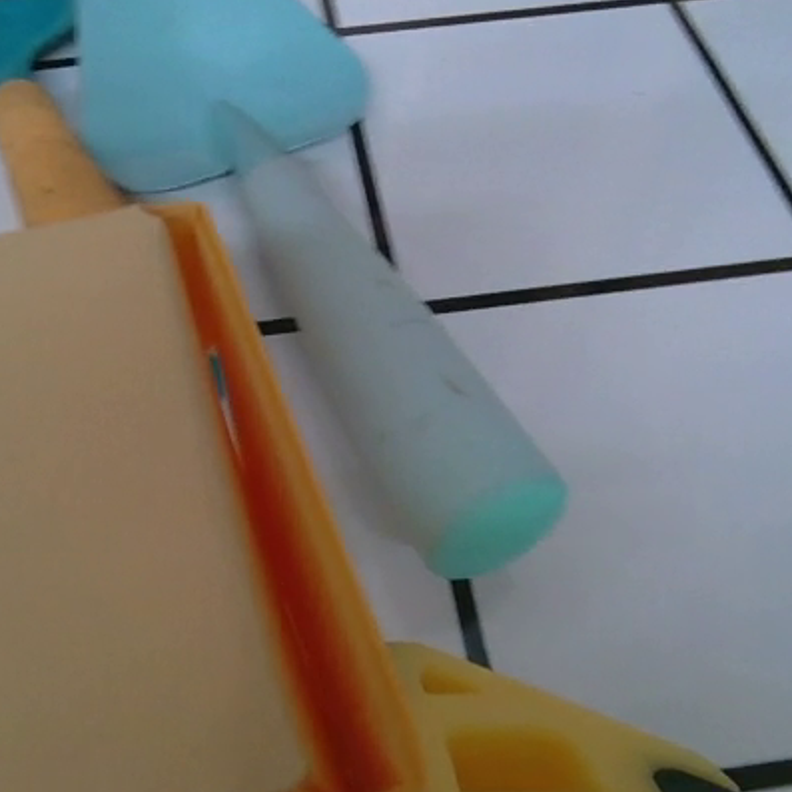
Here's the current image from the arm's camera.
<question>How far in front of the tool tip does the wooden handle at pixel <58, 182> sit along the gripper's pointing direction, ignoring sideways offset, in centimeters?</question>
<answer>10.4 centimeters.</answer>
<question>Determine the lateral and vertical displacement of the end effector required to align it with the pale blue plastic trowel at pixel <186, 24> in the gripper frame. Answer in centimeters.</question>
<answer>3.6 centimeters to the left / 6.9 centimeters up.</answer>
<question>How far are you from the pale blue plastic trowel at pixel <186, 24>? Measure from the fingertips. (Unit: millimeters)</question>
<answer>179 millimeters.</answer>
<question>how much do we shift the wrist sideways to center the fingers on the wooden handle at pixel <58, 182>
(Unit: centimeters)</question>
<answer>5.7 centimeters to the left.</answer>
